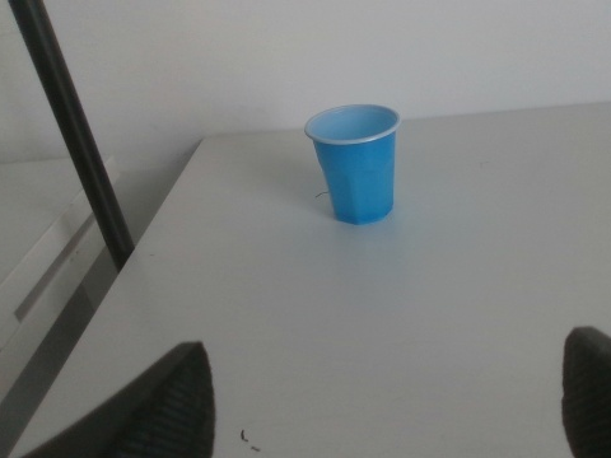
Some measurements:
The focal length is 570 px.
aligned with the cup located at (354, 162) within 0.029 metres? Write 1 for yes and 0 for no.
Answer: 0
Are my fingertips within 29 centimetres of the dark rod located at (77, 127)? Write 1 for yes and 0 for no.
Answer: 0
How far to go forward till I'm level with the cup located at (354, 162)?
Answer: About 30.5 centimetres, forward only.
